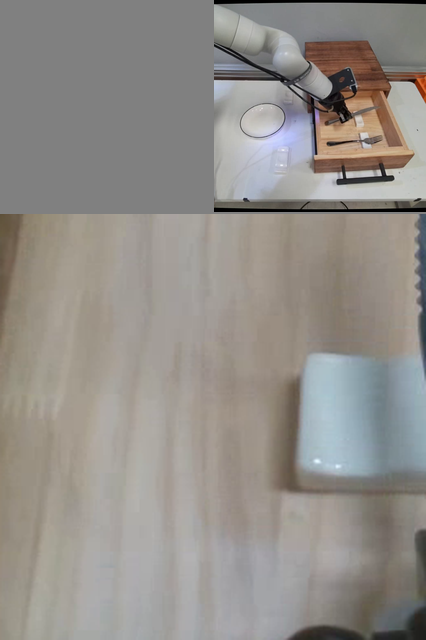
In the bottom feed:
Report the depth value at the spot at x=370, y=305. A rough figure will do. Answer: about 10 inches
what's the real distance the spot at x=343, y=429 to the spot at x=331, y=280
A rough figure will do. Answer: about 2 inches
How far is the spot at x=343, y=429 from where the picture was taken? A rough figure will do. Answer: about 9 inches
How far away from the viewer does the spot at x=208, y=614 sit? A rough figure will do. Answer: about 10 inches
Work out how far the spot at x=63, y=370 is from the camera's viewpoint. A rough figure will do. Answer: about 11 inches
More than 20 inches between the camera and the spot at x=331, y=280? Answer: no
What distance separates the spot at x=204, y=584 from the camera? A rough figure will do. Answer: about 10 inches
